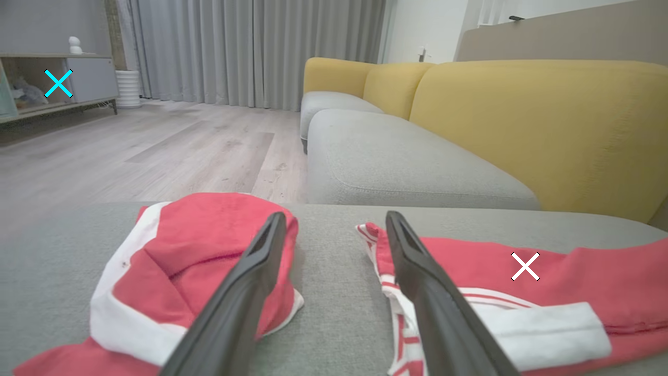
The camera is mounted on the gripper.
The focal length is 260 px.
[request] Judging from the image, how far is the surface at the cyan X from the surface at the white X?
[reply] Roughly 105.2 inches.
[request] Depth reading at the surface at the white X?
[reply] The depth is 9.1 inches.
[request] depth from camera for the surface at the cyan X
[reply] Depth: 64.8 inches.
